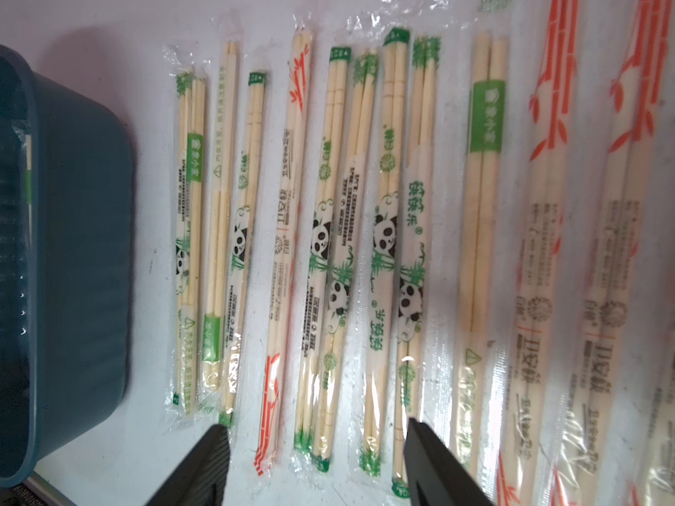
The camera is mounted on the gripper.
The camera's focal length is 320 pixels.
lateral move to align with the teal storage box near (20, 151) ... Left: 10.8 in.
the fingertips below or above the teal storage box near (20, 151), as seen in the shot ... Below.
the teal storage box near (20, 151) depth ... 11.1 in.
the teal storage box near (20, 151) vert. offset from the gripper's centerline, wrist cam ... Up: 1.7 in.
